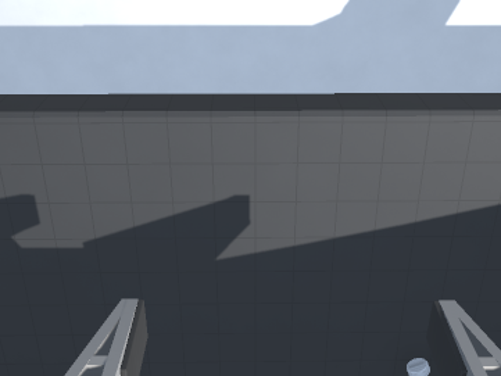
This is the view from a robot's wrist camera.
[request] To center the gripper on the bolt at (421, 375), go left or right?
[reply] right
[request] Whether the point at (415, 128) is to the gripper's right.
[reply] Yes.
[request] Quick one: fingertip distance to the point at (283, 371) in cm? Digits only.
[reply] 16.8
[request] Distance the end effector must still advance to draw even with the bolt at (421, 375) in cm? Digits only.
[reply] 10.3
